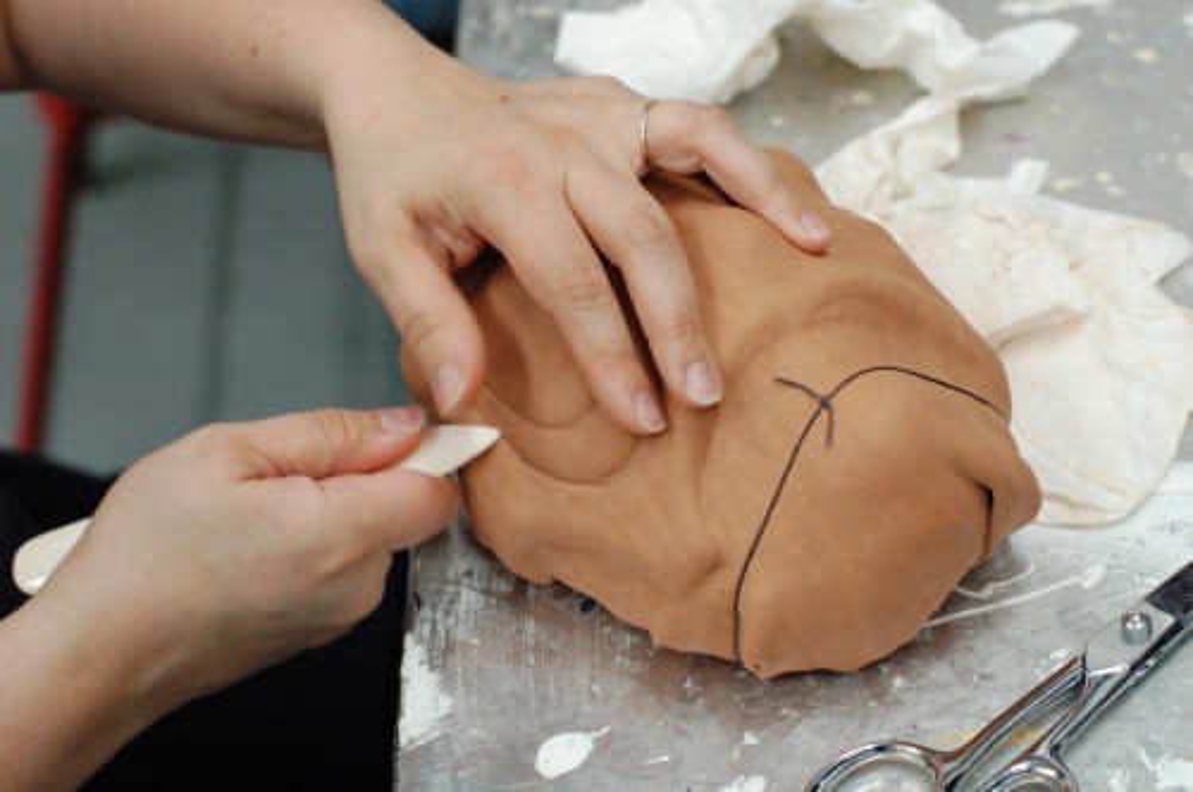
[request] What's the depth of the clay mask form at (769, 463) in this frame? Report lengths in millimeters. Leave out the unit.
[reply] 656
[request] which is deeper the spot at (172, 89) or the spot at (752, 645)
[reply] spot at (172, 89)
[request] How far is the white modeling tool at (423, 459) from me, looking through this camera? Report lengths in millimeters. Leave out the unit.
[reply] 681
[request] Could you estimate how far the spot at (762, 189) is from the camera? Report lengths in millimeters. Leave out the unit.
[reply] 688
